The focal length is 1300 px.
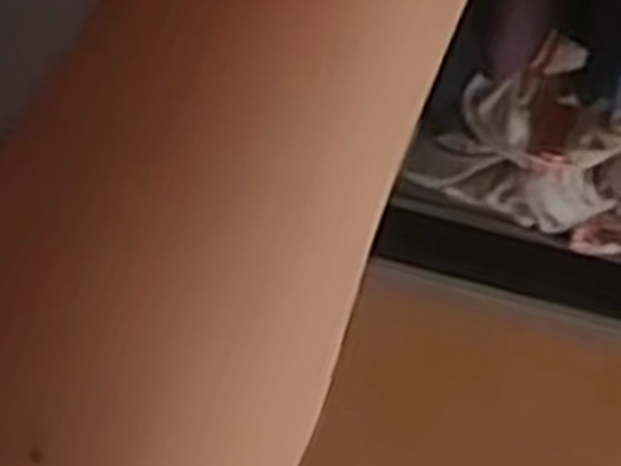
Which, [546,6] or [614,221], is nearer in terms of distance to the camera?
[546,6]

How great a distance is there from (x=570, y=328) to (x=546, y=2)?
529 mm

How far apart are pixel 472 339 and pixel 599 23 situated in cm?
53.4

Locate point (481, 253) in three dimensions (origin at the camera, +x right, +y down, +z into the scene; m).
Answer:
(0.189, 0.022, 1.435)

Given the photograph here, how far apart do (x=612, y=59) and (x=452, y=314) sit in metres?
0.49

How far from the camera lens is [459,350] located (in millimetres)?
1453

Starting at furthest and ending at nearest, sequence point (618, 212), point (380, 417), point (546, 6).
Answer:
point (380, 417), point (618, 212), point (546, 6)

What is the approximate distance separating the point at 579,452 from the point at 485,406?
116 millimetres

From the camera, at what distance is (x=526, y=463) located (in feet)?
4.80

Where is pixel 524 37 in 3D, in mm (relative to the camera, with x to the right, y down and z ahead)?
(176, -160, 1057)

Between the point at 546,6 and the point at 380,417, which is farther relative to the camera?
the point at 380,417

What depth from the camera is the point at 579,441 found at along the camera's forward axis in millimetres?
1459

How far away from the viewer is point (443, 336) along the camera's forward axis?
4.753 feet

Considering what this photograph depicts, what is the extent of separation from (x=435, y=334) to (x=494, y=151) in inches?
10.60

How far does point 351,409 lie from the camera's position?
4.693 ft

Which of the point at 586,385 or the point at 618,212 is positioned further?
the point at 586,385

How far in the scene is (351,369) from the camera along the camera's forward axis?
1415 mm

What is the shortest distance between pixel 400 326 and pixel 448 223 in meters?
0.12

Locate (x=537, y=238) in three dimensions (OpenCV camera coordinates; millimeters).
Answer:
(238, 6, 1365)

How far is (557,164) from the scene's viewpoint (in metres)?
1.24

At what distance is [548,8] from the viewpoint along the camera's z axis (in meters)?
1.03

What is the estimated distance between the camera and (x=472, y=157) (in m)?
1.29

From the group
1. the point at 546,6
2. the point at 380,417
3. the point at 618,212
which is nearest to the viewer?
the point at 546,6
